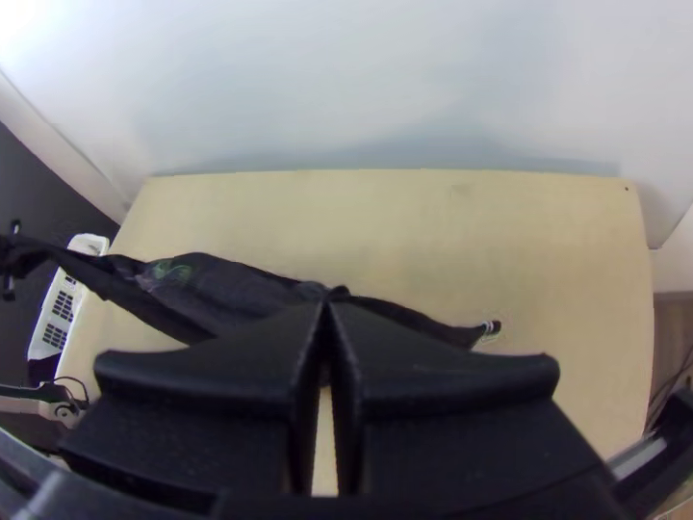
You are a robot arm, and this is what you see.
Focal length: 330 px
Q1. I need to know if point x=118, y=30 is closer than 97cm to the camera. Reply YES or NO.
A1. YES

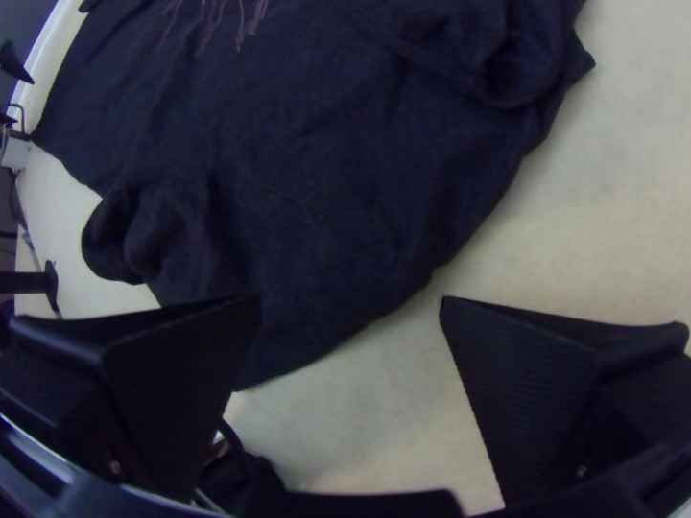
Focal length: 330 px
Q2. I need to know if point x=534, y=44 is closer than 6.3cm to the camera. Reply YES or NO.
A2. NO

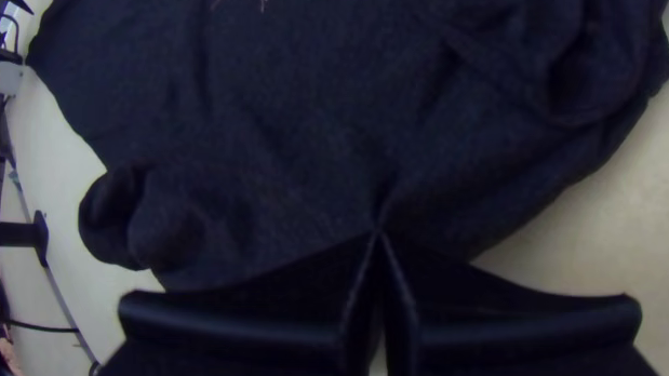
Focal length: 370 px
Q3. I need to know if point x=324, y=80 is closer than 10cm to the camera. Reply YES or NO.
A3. NO

